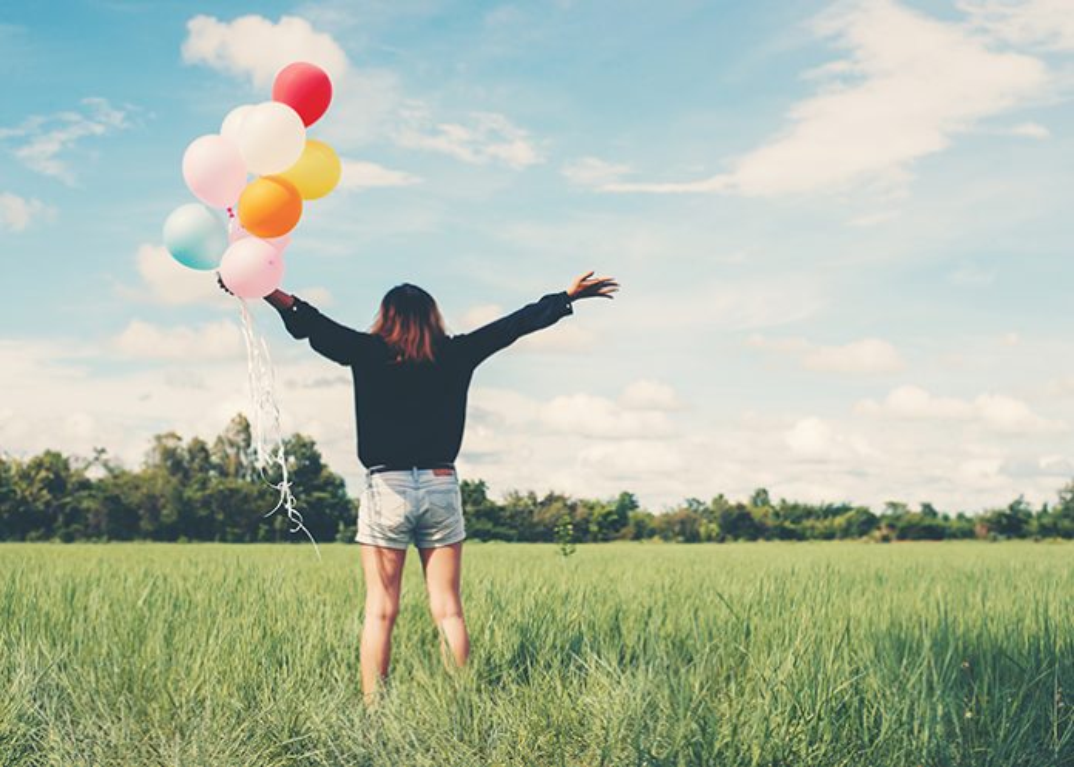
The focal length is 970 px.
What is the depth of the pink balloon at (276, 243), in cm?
548.0
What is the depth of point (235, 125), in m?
5.42
